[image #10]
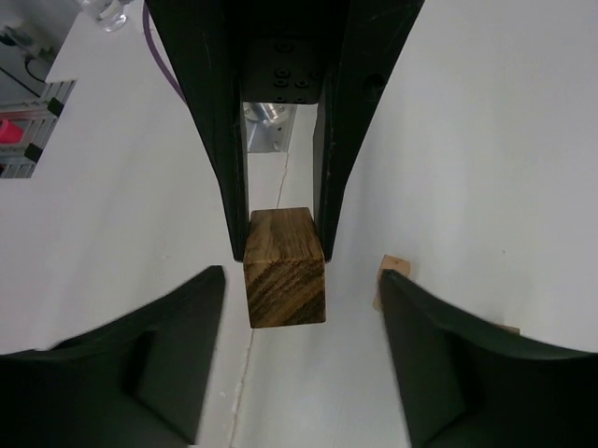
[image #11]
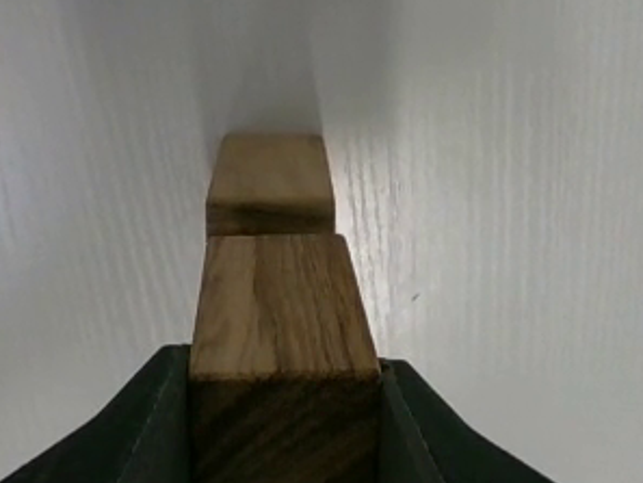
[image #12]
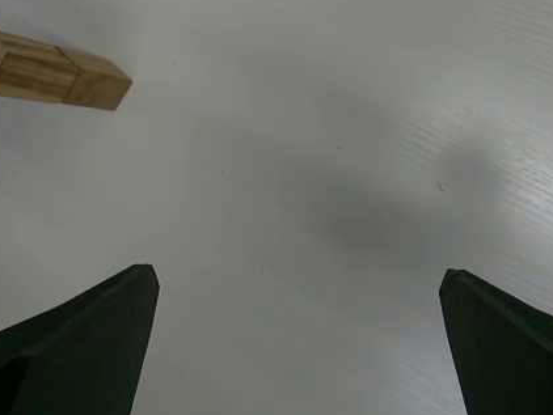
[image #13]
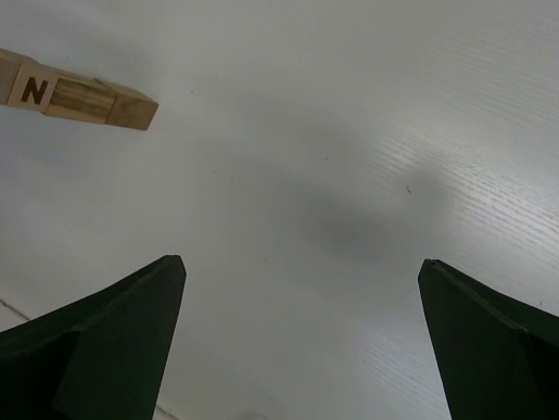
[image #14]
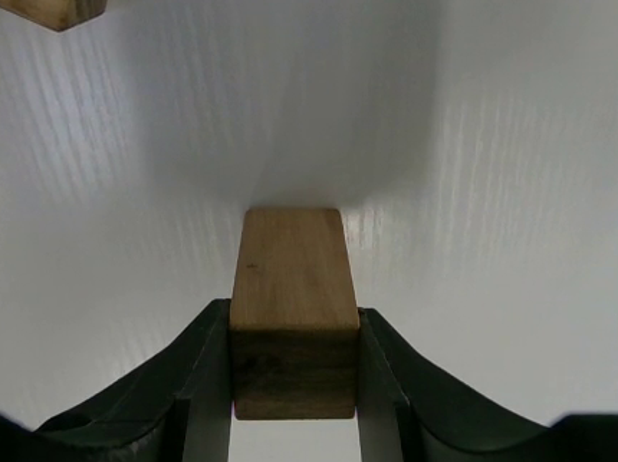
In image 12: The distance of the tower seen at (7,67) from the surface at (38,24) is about 5.9 inches.
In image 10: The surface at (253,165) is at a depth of 21.6 inches.
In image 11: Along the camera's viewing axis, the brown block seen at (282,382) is 5.0 inches out.
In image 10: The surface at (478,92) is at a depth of 19.6 inches.
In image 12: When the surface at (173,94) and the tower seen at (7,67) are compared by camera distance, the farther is the surface at (173,94).
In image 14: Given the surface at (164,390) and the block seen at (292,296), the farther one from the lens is the block seen at (292,296).
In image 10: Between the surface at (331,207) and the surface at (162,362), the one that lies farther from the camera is the surface at (331,207).
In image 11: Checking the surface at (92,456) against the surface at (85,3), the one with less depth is the surface at (92,456).
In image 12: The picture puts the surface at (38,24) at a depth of 17.2 inches.
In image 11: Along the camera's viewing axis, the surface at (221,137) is 9.7 inches out.
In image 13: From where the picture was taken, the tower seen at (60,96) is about 12.6 inches away.
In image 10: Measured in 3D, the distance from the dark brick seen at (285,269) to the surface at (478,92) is 18.9 inches.
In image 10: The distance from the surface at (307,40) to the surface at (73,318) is 22.0 inches.
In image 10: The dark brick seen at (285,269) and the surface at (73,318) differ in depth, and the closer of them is the dark brick seen at (285,269).
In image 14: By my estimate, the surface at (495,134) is 6.4 inches from the camera.
